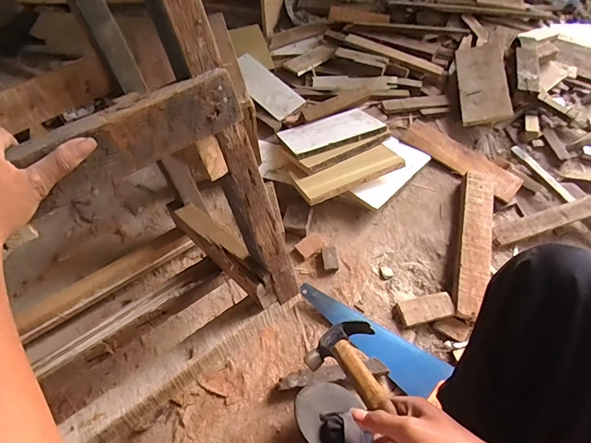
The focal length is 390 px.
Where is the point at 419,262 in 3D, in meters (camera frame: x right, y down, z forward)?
(0.275, 0.090, 0.860)

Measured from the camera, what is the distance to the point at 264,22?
130.8 centimetres

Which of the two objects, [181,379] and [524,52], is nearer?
[181,379]

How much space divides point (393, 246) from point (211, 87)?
607 mm

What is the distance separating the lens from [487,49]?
1.179 metres

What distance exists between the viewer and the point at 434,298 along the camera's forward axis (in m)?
0.798

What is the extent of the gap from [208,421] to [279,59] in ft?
3.470

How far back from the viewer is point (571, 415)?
1.377 feet

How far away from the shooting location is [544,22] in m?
1.358

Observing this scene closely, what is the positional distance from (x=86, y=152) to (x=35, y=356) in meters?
0.592

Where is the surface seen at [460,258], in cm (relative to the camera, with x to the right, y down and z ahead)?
(36.0, 8.0, 84.5)

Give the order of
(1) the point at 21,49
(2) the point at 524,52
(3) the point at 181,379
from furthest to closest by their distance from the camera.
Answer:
(1) the point at 21,49 → (2) the point at 524,52 → (3) the point at 181,379

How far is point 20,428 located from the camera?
19.0 centimetres

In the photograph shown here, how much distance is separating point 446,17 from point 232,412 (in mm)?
1350

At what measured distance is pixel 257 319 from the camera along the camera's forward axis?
588 mm

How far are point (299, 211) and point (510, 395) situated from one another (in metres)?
0.547

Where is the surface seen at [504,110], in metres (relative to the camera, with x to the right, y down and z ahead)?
(0.576, -0.307, 1.073)

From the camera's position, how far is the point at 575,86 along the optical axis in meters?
1.235

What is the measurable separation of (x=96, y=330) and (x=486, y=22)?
1455 millimetres

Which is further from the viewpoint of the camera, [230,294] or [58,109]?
[230,294]

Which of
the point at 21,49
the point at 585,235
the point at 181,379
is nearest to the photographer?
the point at 181,379

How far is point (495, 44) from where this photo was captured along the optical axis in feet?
3.899

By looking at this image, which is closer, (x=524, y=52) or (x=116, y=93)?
(x=116, y=93)
